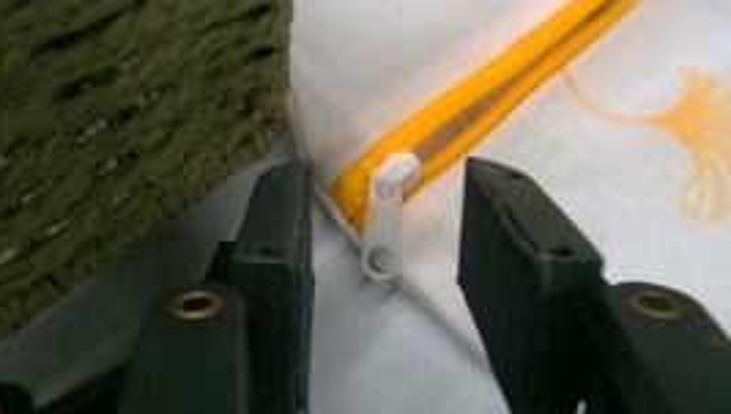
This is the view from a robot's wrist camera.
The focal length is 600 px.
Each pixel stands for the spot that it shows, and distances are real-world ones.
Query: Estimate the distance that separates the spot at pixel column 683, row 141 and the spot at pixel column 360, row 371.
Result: 10.3 centimetres.
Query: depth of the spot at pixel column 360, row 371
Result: 12.0 centimetres.
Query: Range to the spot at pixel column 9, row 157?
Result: 8.3 centimetres.
